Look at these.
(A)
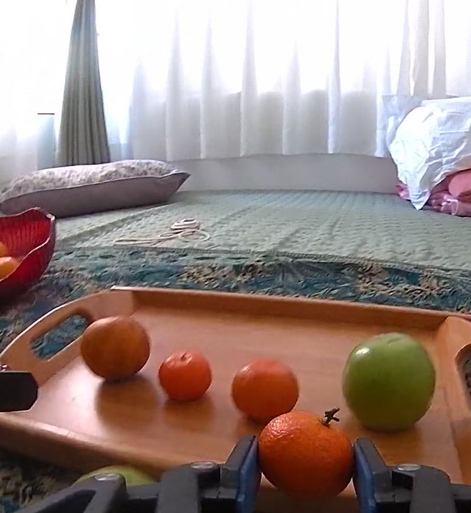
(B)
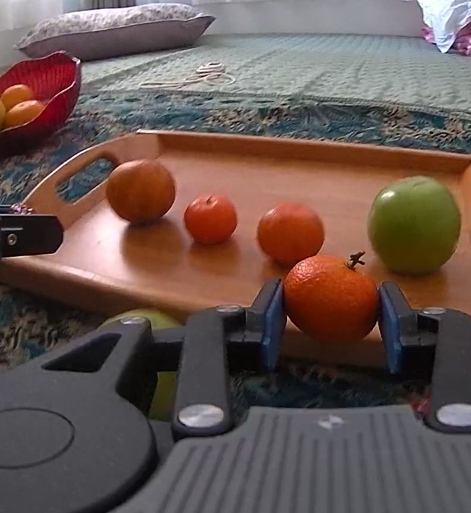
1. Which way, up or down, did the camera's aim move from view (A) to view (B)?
Down.
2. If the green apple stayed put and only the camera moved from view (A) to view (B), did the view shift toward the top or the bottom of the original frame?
The bottom.
